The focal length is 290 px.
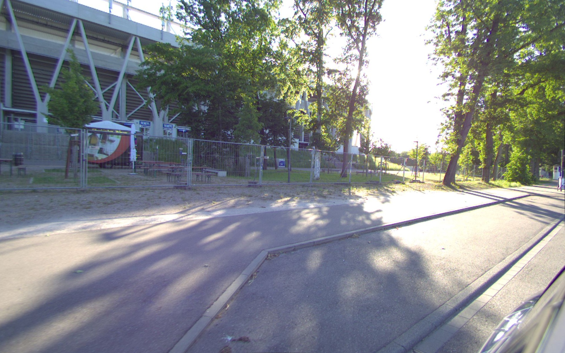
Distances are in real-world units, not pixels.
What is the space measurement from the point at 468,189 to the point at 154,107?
159 ft

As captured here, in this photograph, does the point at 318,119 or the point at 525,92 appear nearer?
the point at 318,119

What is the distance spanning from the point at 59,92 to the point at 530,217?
62.0 ft

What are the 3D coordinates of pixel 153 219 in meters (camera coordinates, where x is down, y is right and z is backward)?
(0.88, -2.77, -6.26)

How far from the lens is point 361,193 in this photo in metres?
13.3

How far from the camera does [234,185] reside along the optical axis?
14.0m

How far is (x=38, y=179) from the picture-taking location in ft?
40.8

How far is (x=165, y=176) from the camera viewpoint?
16769mm

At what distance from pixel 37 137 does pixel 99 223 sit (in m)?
42.7

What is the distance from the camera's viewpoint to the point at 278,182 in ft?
55.5

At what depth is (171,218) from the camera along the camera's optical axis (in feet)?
21.3

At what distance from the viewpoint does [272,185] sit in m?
14.6

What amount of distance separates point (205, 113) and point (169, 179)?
13330 millimetres

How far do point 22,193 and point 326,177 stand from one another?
18.9 m

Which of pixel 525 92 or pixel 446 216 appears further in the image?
pixel 525 92

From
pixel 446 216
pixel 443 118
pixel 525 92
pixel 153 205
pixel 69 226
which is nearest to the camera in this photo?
pixel 69 226

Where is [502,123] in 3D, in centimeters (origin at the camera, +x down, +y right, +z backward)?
(-487, 2119, -2835)

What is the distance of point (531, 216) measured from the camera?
1008 cm

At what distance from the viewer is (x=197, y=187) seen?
12.5 m

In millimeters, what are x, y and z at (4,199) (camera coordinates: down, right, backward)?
(569, -7019, -7298)

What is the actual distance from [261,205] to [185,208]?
222 centimetres

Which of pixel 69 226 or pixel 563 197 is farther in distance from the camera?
pixel 563 197

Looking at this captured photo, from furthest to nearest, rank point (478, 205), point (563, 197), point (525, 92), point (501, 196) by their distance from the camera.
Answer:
point (525, 92) → point (563, 197) → point (501, 196) → point (478, 205)
